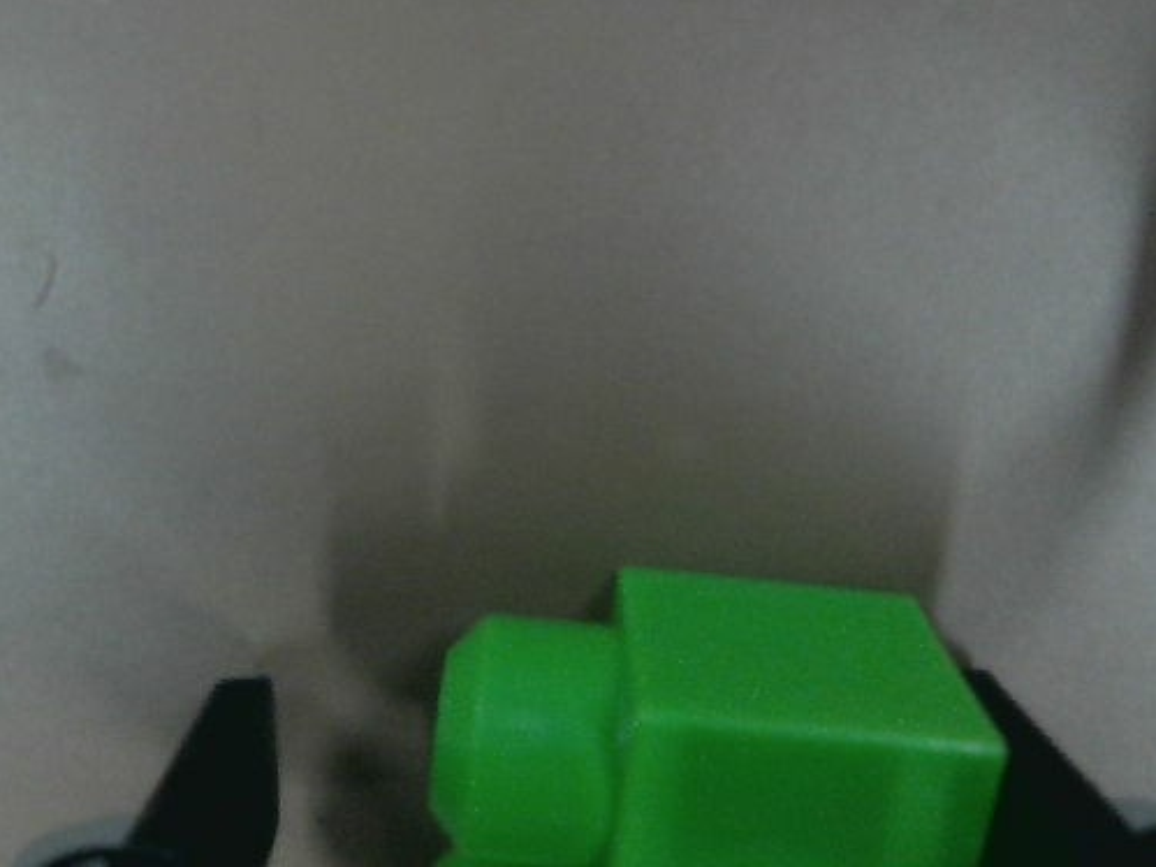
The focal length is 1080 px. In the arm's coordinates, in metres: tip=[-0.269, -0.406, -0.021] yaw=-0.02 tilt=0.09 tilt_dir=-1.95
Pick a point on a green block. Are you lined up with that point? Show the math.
Green block: at (747, 722)
Going straight down, the gripper lands at: (596, 698)
Gap right in the image ≈ 0.015 m
Gap up in the image ≈ 0.023 m (measured parallel to the ground, though from here the point appears below the landing spot)
Image right, in the arm's axes = (cos(yaw), sin(yaw)) = (cos(-0.02), sin(-0.02)) = (1.000, -0.020)
Image up, in the arm's axes = (-sin(yaw), cos(yaw)) = (0.020, 1.000)
Move = gap right × image right + gap up × image up = 0.015 × (1.000, -0.020) + 0.023 × (0.020, 1.000) = (0.015, 0.023) m
Target = tip + move = (-0.269, -0.406) + (0.015, 0.023) = (-0.254, -0.383) m
Distance to move = √(0.015² + 0.023²) = 0.027 m
Lined up (within 0.02 m)? 0.027 ≥ 0.02, so no
